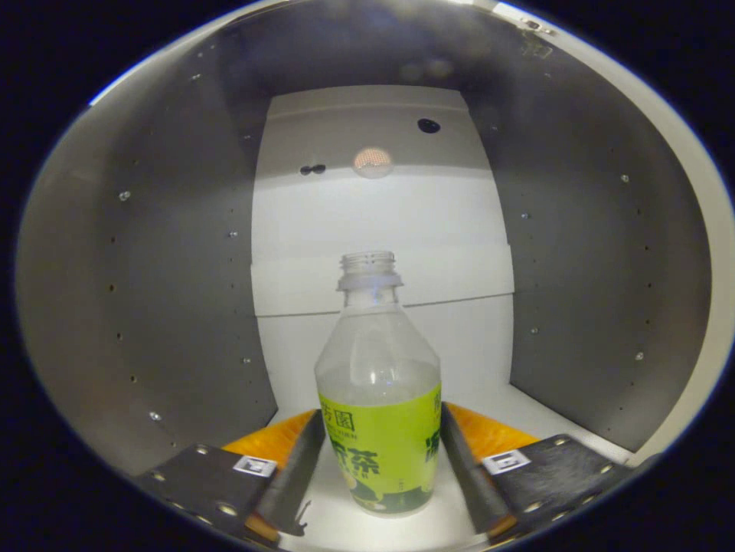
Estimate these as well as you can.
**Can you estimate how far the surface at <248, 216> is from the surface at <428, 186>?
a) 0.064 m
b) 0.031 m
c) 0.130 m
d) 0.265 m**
d

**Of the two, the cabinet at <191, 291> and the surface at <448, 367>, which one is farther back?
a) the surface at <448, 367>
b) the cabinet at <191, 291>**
a

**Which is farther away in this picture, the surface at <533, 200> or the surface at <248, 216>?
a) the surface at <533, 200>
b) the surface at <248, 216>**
b

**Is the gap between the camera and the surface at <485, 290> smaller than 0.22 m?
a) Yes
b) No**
b

